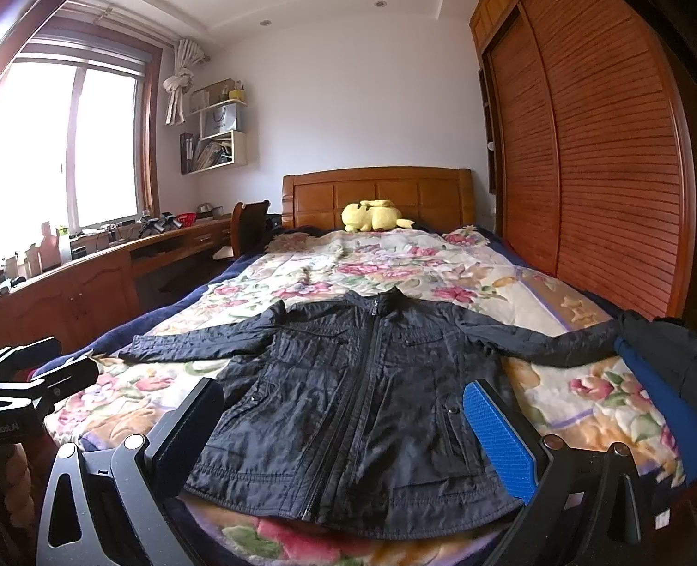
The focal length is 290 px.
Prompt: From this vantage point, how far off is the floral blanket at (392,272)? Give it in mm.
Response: approx. 1160 mm

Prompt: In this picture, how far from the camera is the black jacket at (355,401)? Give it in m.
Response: approx. 0.409 m

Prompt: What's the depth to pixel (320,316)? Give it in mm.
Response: approx. 728 mm

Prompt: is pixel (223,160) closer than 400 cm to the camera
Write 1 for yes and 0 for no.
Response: 1

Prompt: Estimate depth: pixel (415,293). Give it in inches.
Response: approx. 34.5 in

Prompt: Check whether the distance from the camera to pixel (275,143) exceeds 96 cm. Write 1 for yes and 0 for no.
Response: 1

